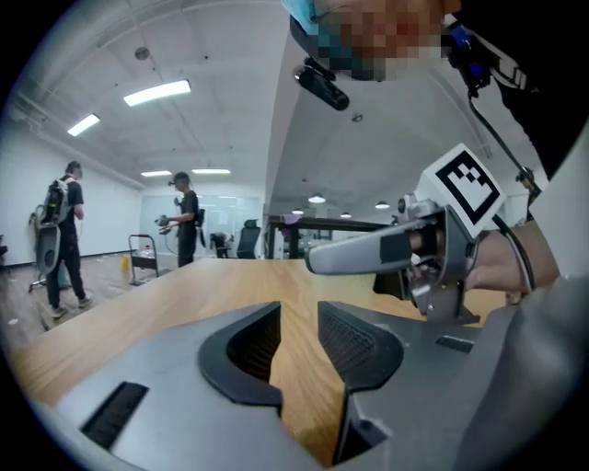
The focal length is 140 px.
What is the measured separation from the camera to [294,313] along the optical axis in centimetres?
23.1

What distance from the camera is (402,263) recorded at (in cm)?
9.2

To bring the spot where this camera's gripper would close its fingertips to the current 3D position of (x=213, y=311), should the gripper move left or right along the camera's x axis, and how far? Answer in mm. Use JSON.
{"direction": "left", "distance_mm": 159}

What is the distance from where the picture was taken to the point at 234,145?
367.5cm

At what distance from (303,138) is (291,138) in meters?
0.30

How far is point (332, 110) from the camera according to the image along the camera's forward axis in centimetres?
218.4

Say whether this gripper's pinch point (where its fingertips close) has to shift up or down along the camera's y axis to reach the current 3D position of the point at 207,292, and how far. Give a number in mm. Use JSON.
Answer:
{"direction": "down", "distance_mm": 83}

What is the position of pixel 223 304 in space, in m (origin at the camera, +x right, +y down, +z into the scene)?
(-0.146, 0.140, 0.236)

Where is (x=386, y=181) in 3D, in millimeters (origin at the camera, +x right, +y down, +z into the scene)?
(3433, -2036, 4660)

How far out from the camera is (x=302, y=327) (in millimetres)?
187

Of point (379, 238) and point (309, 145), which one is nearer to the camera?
point (379, 238)

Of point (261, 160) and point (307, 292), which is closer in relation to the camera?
point (307, 292)

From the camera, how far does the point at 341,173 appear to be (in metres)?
4.54

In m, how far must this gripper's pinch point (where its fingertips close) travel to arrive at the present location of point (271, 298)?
0.21

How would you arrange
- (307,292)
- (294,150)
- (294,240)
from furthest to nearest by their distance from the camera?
1. (294,150)
2. (294,240)
3. (307,292)

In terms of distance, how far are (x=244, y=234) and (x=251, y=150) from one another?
3.24 m

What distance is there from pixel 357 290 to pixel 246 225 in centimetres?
236.1

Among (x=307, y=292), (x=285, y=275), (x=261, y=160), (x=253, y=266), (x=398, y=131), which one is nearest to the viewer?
(x=307, y=292)

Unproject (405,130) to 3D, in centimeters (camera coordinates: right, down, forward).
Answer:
(246.8, -238.3, 223.7)

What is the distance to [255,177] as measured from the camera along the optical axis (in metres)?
5.30

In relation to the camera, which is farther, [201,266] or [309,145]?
[309,145]

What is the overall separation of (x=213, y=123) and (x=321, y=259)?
4.38 meters

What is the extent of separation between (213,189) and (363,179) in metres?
5.78

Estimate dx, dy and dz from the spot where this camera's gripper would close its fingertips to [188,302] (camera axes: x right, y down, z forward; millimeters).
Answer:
(-227, 84, 110)

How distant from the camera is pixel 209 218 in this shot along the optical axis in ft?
15.41

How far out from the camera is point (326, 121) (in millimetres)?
2491

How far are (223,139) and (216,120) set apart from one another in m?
0.74
